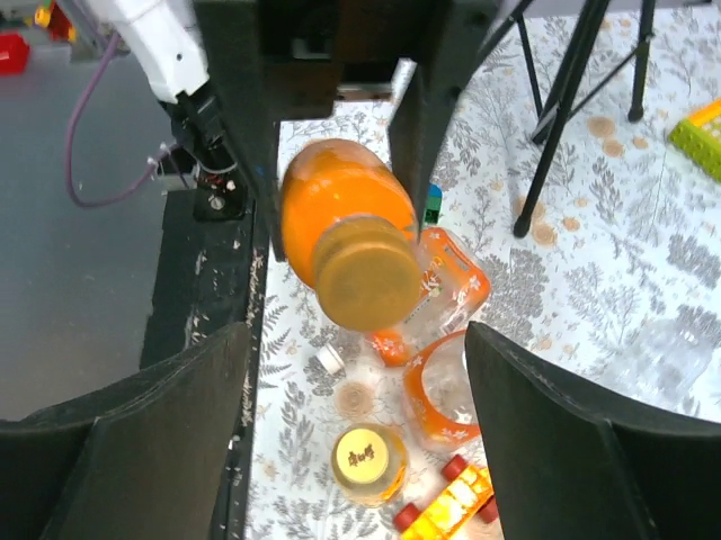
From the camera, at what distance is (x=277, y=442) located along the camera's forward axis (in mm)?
467

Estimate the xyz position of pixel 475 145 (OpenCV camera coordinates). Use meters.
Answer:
(0.161, -0.181, 0.619)

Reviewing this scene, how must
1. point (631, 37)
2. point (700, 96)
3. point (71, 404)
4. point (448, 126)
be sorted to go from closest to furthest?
point (71, 404)
point (448, 126)
point (700, 96)
point (631, 37)

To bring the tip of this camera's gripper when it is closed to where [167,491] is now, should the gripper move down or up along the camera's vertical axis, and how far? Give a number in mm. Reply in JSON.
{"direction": "down", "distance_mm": 24}

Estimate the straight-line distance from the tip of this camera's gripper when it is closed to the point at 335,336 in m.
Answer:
0.368

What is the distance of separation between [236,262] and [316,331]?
0.478ft

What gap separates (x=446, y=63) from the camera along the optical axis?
0.178 m

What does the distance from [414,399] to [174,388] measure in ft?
0.914

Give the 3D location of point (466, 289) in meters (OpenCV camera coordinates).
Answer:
(0.108, 0.015, 0.452)

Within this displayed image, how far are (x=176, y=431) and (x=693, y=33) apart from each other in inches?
35.98

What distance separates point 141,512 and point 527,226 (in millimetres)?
530

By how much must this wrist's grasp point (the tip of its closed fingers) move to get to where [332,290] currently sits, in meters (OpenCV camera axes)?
(-0.009, -0.013, 0.008)

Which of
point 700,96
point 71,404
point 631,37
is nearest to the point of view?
point 71,404

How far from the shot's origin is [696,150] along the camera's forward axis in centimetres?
57.2

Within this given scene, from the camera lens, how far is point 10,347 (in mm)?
537

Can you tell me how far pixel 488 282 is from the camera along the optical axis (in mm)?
461

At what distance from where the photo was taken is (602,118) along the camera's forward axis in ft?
2.052

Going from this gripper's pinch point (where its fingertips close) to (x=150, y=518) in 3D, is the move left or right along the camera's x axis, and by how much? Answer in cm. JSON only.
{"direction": "left", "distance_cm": 3.8}

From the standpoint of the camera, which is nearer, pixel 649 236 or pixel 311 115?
pixel 311 115

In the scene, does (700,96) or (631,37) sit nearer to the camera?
(700,96)

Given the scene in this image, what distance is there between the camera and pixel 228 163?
0.601 m

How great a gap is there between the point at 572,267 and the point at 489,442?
0.467 metres

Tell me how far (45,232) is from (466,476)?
24.57 inches

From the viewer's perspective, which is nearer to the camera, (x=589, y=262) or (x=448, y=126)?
(x=448, y=126)

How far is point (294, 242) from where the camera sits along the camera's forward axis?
0.613 ft

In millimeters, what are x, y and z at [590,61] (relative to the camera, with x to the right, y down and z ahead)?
(356, -331, 677)

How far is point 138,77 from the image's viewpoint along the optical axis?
2.385ft
